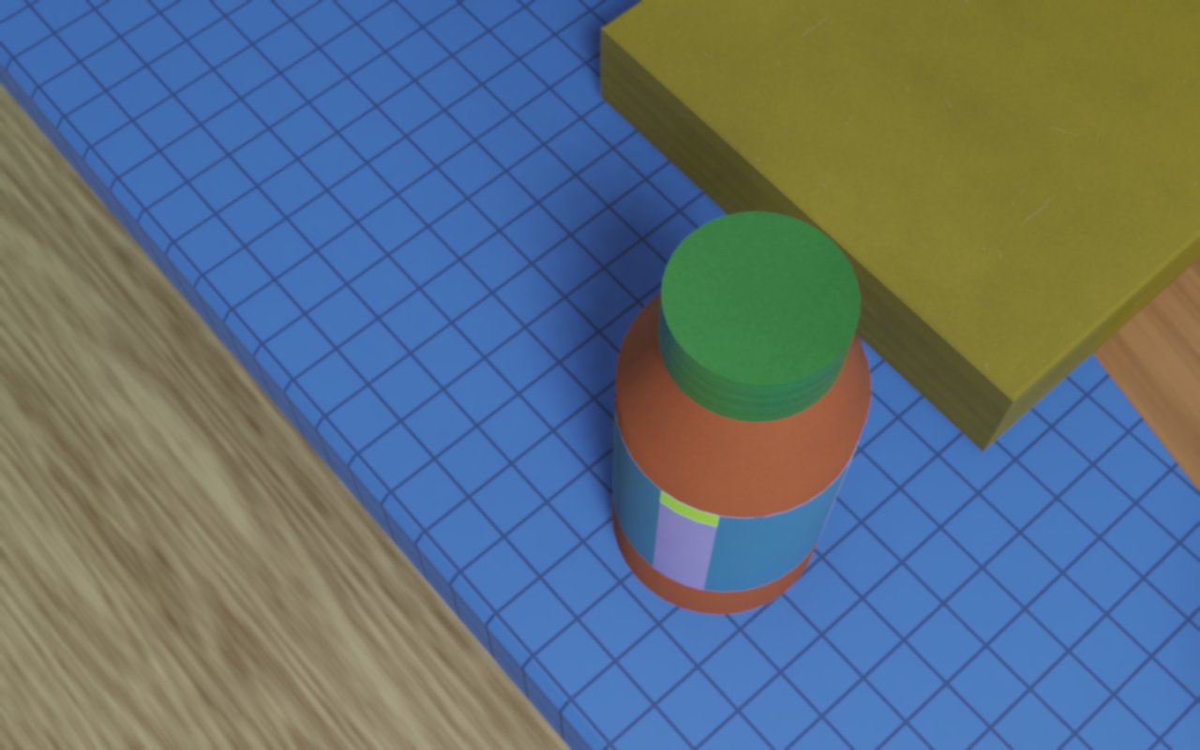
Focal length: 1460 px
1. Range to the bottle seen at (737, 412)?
Looks like 22.3 centimetres.
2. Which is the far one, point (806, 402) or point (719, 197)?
That would be point (719, 197).
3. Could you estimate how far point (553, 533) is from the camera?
It's 30.0 centimetres away.
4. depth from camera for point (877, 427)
Point (877, 427) sits about 31.1 centimetres away.
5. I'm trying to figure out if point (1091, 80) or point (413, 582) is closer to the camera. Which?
Point (1091, 80), it seems.
